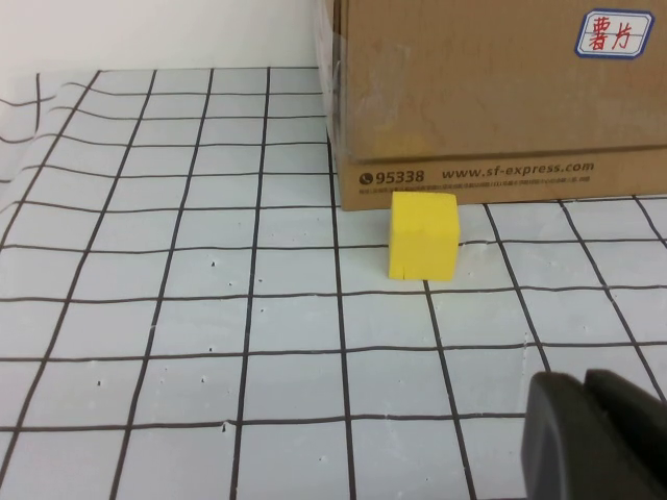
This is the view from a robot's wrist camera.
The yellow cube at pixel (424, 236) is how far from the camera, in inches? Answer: 13.2 inches
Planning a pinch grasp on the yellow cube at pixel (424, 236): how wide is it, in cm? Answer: 3.6 centimetres
